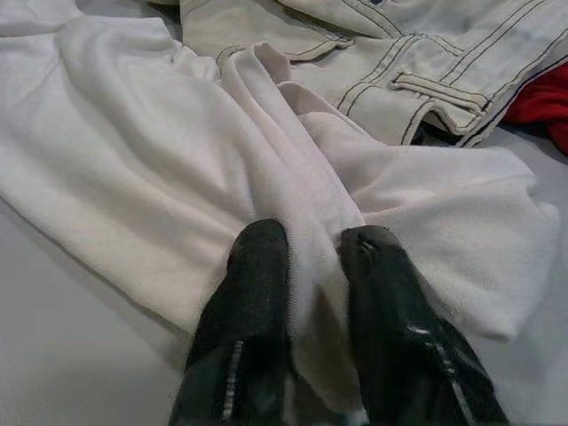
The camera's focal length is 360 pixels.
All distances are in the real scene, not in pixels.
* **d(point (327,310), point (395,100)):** 10 cm
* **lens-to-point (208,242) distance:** 11 cm
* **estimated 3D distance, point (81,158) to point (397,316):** 14 cm
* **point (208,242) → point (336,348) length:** 5 cm
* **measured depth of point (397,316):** 6 cm
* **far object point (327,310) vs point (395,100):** point (395,100)
